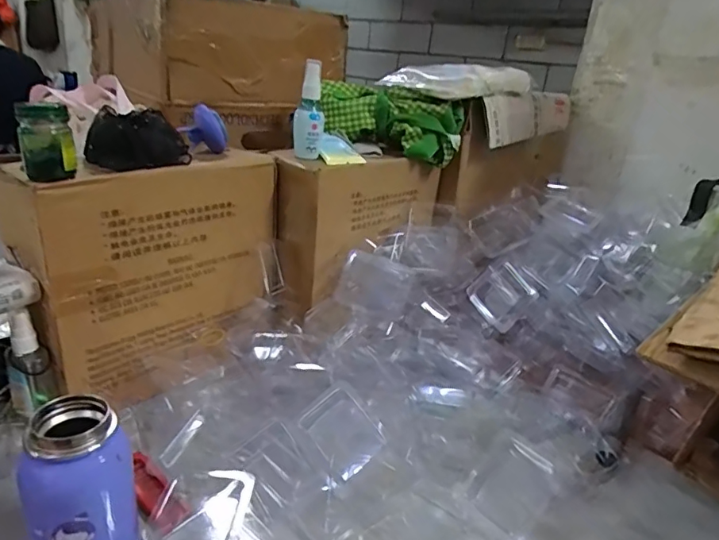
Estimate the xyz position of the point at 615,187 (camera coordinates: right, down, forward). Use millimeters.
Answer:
(493, -160, 987)

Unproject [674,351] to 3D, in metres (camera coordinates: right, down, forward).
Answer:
(0.274, 0.071, 0.444)

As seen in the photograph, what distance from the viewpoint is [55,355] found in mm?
547

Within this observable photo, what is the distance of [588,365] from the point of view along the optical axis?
2.286 ft

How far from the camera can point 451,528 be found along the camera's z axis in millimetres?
482

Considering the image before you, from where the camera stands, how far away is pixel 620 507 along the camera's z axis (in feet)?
1.757

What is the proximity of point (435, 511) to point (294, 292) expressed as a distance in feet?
1.077

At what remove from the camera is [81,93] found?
73.9 centimetres

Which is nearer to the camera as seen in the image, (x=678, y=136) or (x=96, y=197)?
(x=96, y=197)

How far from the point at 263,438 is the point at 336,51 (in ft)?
2.253

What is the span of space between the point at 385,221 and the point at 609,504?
45.2 cm

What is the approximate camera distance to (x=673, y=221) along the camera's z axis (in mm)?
837

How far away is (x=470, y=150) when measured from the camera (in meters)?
0.826

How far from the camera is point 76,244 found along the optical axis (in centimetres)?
49.6

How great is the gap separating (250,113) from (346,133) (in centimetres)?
17.9

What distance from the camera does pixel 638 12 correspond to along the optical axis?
35.98 inches

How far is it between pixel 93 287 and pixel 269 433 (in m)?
0.235

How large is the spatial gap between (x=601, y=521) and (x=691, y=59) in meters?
0.771

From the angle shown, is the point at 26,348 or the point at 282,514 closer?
the point at 282,514

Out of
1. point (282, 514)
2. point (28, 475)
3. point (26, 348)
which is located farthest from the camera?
point (26, 348)

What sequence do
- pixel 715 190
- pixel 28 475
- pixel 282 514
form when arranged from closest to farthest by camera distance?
pixel 28 475 < pixel 282 514 < pixel 715 190

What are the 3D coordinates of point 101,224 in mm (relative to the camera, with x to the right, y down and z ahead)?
(-256, -45, 508)

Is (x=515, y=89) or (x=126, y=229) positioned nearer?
(x=126, y=229)
